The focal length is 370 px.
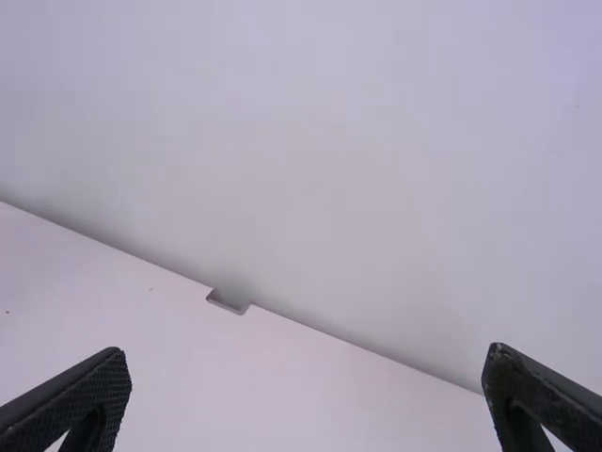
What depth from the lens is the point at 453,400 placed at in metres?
0.508

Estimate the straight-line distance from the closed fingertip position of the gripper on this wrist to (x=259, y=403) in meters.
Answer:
0.390

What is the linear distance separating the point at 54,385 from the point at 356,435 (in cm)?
43.3

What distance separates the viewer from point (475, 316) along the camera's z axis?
1.642 ft

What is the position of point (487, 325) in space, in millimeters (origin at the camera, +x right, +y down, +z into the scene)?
(253, 130, 501)

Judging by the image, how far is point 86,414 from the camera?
0.078 m

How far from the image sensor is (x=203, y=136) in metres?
0.514

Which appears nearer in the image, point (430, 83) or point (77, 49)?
point (430, 83)

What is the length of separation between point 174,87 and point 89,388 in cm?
49.2

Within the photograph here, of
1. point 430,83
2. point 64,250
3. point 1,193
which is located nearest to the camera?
point 430,83

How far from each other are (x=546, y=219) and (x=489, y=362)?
16.11 inches

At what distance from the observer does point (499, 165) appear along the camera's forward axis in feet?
1.364

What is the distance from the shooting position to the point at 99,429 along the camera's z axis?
83 mm

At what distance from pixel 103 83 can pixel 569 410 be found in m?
0.618

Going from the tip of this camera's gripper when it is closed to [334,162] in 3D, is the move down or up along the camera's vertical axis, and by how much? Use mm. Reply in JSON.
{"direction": "up", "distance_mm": 122}

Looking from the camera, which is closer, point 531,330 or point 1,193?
point 531,330

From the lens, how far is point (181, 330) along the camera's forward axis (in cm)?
50.7

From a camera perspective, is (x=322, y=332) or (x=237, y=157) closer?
(x=237, y=157)

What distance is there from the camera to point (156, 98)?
20.14 inches

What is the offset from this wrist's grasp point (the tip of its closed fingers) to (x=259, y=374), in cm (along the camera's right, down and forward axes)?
(-5.6, 15.1, 38.1)

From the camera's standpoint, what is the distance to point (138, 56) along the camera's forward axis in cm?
49.3

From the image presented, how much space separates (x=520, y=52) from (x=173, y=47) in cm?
40.6

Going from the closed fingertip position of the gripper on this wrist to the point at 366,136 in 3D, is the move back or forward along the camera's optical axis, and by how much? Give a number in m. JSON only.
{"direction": "forward", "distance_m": 0.353}

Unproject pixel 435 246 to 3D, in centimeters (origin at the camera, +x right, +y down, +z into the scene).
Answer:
(17.2, 2.1, 47.7)

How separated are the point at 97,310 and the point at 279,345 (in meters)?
0.257

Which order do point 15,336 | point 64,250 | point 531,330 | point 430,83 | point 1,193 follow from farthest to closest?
point 1,193
point 64,250
point 531,330
point 15,336
point 430,83

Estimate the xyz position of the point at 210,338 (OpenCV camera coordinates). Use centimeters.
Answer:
(-12.7, 14.9, 50.7)
